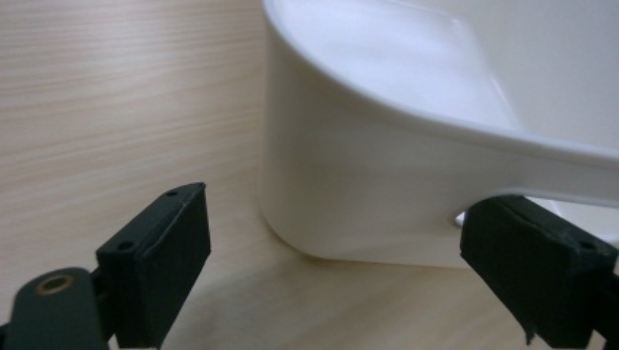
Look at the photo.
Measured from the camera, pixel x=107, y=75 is 174 mm away.
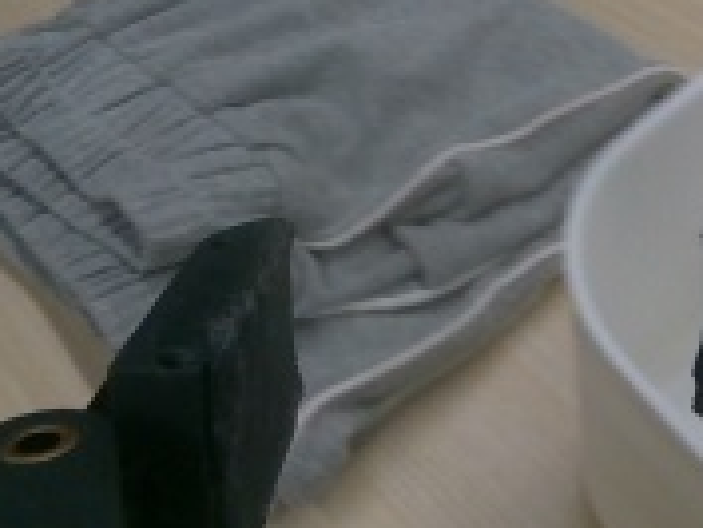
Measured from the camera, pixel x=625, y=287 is 181 mm away.
